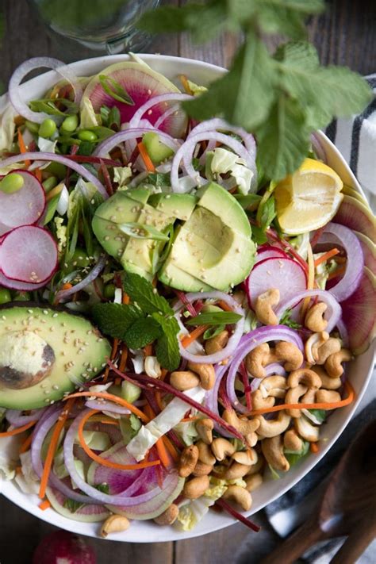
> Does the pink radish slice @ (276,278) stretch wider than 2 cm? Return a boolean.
true
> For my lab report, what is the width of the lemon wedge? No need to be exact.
approx. 4 cm
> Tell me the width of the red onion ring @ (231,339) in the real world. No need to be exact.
approx. 5 cm
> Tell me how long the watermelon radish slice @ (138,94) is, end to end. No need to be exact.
approx. 7 cm
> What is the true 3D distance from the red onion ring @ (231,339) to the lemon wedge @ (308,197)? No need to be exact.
approx. 11 cm
